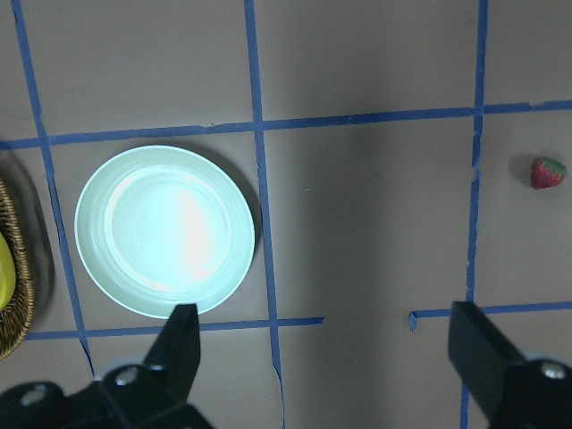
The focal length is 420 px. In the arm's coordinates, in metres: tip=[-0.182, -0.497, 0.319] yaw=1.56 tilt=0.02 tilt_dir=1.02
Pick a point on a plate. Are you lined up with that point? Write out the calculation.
Plate: pixel (164, 225)
Spot straight below the gripper: (305, 186)
Offset right in the picture ~ -0.162 m
Offset up in the picture ~ -0.041 m
Picture right, in the arm's axes = (cos(yaw), sin(yaw)) = (cos(1.56), sin(1.56)) = (0.011, 1.000)
Picture up, in the arm's axes = (-sin(yaw), cos(yaw)) = (-1.000, 0.011)
Move = offset right * picture right + offset up * picture up = -0.162 * (0.011, 1.000) + (-0.041) * (-1.000, 0.011) = (0.039, -0.162) m
Goal = tip + move = (-0.182, -0.497) + (0.039, -0.162) = (-0.143, -0.659) m
Distance to move = sqrt(0.039**2 + (-0.162)**2) = 0.167 m
Lined up (within 0.02 m)? 0.167 >= 0.02, so no
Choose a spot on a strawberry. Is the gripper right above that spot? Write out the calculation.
Strawberry: pixel (549, 173)
Spot straight below the gripper: (305, 186)
Offset right in the picture ~ 0.256 m
Offset up in the picture ~ 0.013 m
Picture right, in the arm's axes = (cos(yaw), sin(yaw)) = (cos(1.56), sin(1.56)) = (0.011, 1.000)
Picture up, in the arm's axes = (-sin(yaw), cos(yaw)) = (-1.000, 0.011)
Move = offset right * picture right + offset up * picture up = 0.256 * (0.011, 1.000) + 0.013 * (-1.000, 0.011) = (-0.010, 0.256) m
Goal = tip + move = (-0.182, -0.497) + (-0.010, 0.256) = (-0.192, -0.241) m
Distance to move = sqrt((-0.010)**2 + 0.256**2) = 0.256 m
Lined up (within 0.02 m)? 0.256 >= 0.02, so no
